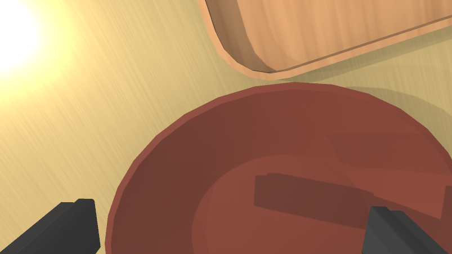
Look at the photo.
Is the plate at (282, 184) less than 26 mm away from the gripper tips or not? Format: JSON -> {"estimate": false}
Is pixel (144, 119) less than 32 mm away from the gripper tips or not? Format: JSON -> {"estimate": false}
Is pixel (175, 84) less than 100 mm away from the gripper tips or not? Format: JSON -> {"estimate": true}
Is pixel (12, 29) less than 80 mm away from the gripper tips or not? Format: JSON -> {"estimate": false}
